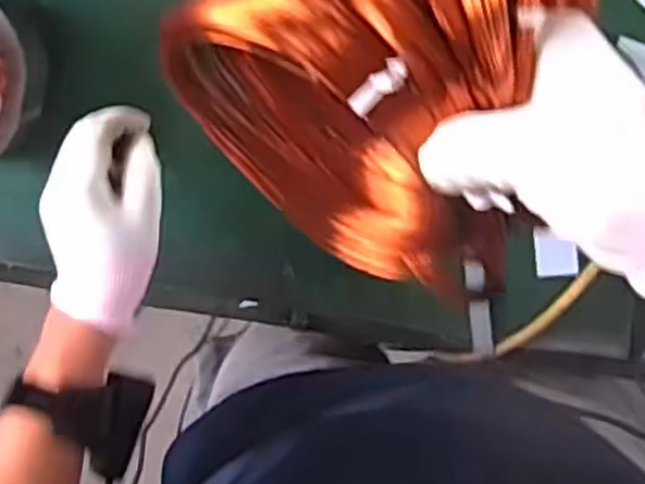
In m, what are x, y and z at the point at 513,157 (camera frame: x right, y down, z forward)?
(0.068, -0.033, 0.313)

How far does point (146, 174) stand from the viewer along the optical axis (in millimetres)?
527

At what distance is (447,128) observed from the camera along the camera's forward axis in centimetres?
32.0

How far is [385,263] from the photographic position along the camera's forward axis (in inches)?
16.09

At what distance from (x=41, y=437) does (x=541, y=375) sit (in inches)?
18.08

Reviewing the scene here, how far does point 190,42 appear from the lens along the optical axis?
14.89 inches

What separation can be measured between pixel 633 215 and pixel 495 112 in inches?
2.27

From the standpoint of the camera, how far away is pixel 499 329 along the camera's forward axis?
2.348 feet

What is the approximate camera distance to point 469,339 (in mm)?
717

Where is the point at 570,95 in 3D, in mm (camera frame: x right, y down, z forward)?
(88, -55, 310)

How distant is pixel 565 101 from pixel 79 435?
367 millimetres

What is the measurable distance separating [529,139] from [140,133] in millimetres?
306

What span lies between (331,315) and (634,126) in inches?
16.78

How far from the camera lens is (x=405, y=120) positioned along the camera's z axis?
0.338 meters

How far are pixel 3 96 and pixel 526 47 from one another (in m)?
0.383

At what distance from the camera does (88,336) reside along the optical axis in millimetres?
514

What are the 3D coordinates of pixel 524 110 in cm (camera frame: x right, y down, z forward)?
(7.3, -5.0, 31.3)

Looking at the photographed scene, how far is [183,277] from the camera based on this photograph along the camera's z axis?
72.7cm
